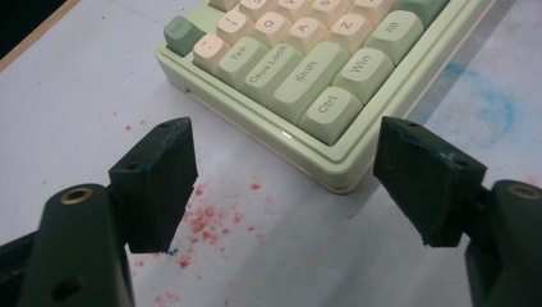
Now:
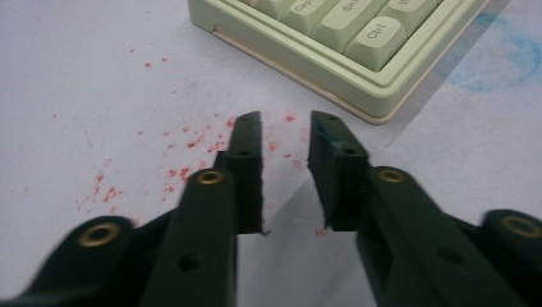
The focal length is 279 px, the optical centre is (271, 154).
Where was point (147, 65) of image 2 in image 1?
[127, 128]
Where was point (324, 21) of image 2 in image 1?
[276, 93]
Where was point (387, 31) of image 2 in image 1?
[338, 104]
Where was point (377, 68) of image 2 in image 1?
[331, 142]
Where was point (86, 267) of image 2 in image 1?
on the gripper
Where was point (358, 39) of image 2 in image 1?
[309, 112]
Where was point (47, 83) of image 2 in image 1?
[41, 148]
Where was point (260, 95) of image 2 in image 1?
[228, 160]
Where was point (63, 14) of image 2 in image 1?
[59, 77]
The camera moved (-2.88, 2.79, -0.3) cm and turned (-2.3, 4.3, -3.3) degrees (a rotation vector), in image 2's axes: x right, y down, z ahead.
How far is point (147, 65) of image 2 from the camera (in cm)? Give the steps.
Same point in image 1: (127, 128)
Lens distortion: small
With the camera's turn undone = (127, 128) rotated by (2.3, -4.3, 3.3) degrees = (101, 106)
Parallax in x = 101 − 147 = -46 px
Pixels from centre = 101 − 271 = -170 px
Depth = (focal length × move right − pixels from centre × move ahead) ÷ parallax = (279 × (-2.88) − (-170) × (-0.3)) ÷ (-46) = (-803.52 − 51) ÷ (-46) = -854.52 ÷ (-46) = 18.6 cm
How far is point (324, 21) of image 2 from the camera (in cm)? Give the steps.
Same point in image 1: (276, 93)
Lens distortion: small
With the camera's turn undone = (276, 93) rotated by (2.3, -4.3, 3.3) degrees = (259, 81)
Parallax in x = 259 − 324 = -65 px
Pixels from centre = 259 − 271 = -12 px
Depth = (focal length × move right − pixels from centre × move ahead) ÷ parallax = (279 × (-2.88) − (-12) × (-0.3)) ÷ (-65) = (-803.52 − 3.6) ÷ (-65) = -807.12 ÷ (-65) = 12.4 cm
